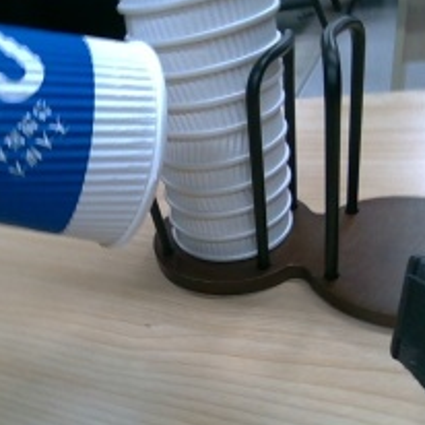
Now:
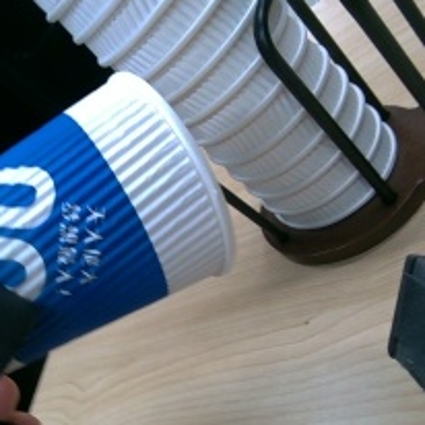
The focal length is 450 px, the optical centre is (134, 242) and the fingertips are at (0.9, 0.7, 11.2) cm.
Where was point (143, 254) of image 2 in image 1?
[71, 184]
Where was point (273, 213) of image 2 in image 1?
[172, 226]
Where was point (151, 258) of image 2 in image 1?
[74, 192]
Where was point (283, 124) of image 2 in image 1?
[227, 157]
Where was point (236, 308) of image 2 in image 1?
[95, 287]
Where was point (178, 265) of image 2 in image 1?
[89, 212]
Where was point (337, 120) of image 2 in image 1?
[265, 181]
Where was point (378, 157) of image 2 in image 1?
[274, 230]
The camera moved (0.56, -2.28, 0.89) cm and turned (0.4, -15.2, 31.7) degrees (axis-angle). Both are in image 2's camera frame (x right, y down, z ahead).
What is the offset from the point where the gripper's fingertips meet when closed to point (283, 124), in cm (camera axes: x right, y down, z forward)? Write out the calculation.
Same point in image 1: (227, 157)
Lens distortion: small
Without the rotation = (227, 157) rotated by (-0.4, 15.2, -31.7) degrees = (290, 81)
Shift in y = 81 − 124 = -43 px
Pixels from centre = 81 − 242 = -161 px
Depth = (focal length × move down − pixels from centre × move ahead) ÷ shift = (450 × (-2.28) − (-161) × 0.89) ÷ (-43) = (-1026 − (-143.29)) ÷ (-43) = -882.71 ÷ (-43) = 20.5 cm
Right of the camera = (x − centre x) × depth ÷ focal length = (283 − 134) × 20.5 ÷ 450 = 6.8 cm
Down from the camera = (y − centre y) × depth ÷ focal length = (124 − 242) × 20.5 ÷ 450 = -5.4 cm
Offset = (right, down, depth) − fingertips = (6.8, -5.4, 20.5) − (0.9, 0.7, 11.2) = (5.9, -6.1, 9.3) cm
Between the fingers? no
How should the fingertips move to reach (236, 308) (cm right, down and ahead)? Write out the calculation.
Same point in image 1: (95, 287)
Lens distortion: small
Without the rotation = (95, 287) rotated by (-0.4, 15.2, -31.7) degrees = (240, 272)
Shift in y = 272 − 308 = -36 px
Pixels from centre = 272 − 242 = 30 px
Depth = (focal length × move down − pixels from centre × move ahead) ÷ shift = (450 × (-2.28) − 30 × 0.89) ÷ (-36) = (-1026 − 26.7) ÷ (-36) = -1052.7 ÷ (-36) = 29.2 cm
Right of the camera = (x − centre x) × depth ÷ focal length = (236 − 134) × 29.2 ÷ 450 = 6.6 cm
Down from the camera = (y − centre y) × depth ÷ focal length = (308 − 242) × 29.2 ÷ 450 = 4.3 cm
Offset = (right, down, depth) − fingertips = (6.6, 4.3, 29.2) − (0.9, 0.7, 11.2) = (5.7, 3.6, 18.0) cm
Between the fingers? no
